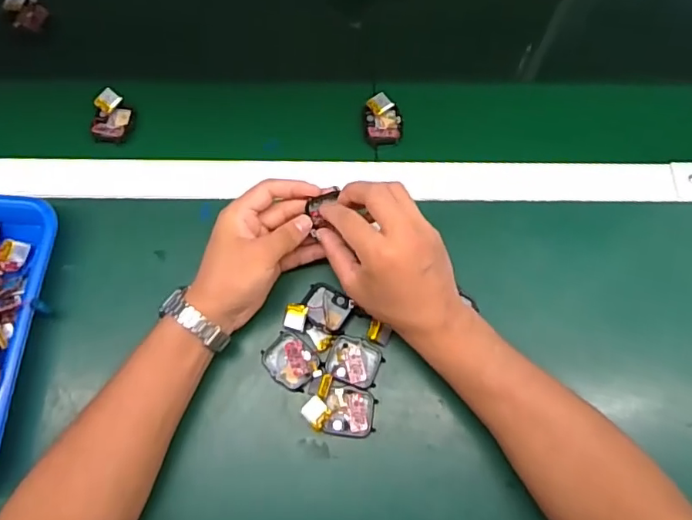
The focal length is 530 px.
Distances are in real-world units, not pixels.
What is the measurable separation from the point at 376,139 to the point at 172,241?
0.715 feet

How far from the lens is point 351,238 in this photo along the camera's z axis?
15.64 inches

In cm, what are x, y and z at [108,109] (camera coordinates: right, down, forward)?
(-23.6, -14.9, 52.9)

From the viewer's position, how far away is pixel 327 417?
430 mm

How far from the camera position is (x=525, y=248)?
485mm

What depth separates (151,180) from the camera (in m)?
0.69

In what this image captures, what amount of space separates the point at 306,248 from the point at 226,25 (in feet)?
2.48

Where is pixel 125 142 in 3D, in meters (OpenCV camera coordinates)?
(-0.215, -0.115, 0.519)

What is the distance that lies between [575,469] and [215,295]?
0.950 feet

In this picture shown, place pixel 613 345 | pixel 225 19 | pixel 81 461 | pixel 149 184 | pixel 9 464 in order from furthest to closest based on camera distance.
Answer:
pixel 225 19, pixel 149 184, pixel 613 345, pixel 9 464, pixel 81 461

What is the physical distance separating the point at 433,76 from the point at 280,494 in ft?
3.38

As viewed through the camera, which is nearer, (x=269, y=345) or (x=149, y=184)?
(x=269, y=345)

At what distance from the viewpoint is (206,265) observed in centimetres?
42.1

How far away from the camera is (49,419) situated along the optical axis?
17.50 inches

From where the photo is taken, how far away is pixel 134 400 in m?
0.39

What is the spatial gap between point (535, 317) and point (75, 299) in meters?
0.41

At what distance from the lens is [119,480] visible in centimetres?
37.8

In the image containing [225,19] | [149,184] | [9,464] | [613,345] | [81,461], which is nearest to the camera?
[81,461]

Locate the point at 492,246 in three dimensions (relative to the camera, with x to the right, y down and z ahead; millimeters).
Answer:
(135, -12, 489)

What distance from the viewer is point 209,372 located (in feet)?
1.47

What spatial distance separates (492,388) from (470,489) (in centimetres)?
8.7

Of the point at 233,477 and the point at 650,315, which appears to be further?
the point at 650,315
